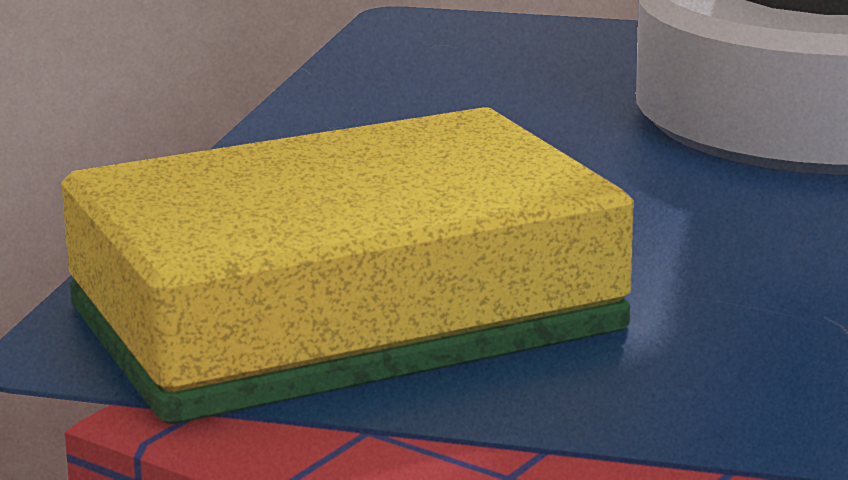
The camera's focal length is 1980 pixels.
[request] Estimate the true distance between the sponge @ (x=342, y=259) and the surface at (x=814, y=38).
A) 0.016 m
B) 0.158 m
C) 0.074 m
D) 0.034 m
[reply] B
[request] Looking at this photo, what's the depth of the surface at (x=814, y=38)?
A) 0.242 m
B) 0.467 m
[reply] B
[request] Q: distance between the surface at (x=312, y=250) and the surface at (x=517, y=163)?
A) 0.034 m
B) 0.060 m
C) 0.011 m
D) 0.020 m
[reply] B
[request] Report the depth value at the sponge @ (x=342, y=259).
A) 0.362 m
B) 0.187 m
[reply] A
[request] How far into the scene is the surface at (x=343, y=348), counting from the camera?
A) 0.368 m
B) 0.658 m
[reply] A
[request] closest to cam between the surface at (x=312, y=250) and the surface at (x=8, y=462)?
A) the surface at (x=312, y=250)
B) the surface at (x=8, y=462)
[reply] A
